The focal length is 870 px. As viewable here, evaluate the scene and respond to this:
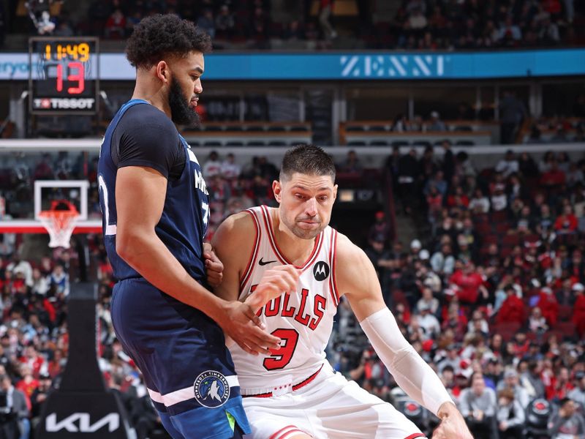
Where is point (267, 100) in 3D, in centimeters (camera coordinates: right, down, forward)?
(-67, -316, 2325)

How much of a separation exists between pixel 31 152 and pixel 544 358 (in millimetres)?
7572

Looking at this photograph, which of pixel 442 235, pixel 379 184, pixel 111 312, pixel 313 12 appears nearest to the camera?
pixel 111 312

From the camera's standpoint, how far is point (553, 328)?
14492 millimetres

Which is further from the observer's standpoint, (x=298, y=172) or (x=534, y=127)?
(x=534, y=127)

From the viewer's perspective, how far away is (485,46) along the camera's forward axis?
21.8 meters

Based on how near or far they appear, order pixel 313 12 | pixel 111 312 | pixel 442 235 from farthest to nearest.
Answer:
pixel 313 12 > pixel 442 235 > pixel 111 312

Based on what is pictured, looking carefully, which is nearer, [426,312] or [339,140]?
[426,312]

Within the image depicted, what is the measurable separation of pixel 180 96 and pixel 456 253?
536 inches

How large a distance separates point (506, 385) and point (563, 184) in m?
8.57

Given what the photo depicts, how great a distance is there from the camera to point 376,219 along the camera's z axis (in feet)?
64.4

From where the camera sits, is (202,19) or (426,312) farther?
(202,19)

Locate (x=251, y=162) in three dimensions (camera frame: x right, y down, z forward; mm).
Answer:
(-976, -1339, 20625)

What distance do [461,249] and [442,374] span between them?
5008mm

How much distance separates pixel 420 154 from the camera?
20.8 m

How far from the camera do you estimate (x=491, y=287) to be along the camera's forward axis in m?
15.3

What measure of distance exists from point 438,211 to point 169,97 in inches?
614

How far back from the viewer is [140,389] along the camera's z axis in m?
11.6

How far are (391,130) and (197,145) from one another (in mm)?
4924

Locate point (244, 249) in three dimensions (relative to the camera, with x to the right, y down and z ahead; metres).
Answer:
(-0.21, 0.13, 3.85)

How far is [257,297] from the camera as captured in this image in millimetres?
3191

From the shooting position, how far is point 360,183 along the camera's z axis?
20.6 metres

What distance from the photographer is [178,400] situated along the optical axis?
10.7 ft
